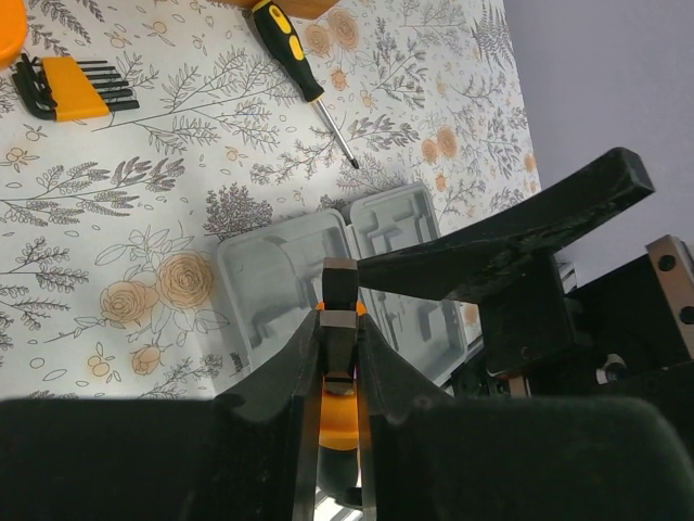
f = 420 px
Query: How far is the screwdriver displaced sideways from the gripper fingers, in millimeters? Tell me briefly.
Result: Estimate: 53 millimetres left.
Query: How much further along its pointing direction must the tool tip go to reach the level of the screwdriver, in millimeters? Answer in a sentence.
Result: It's 269 millimetres.
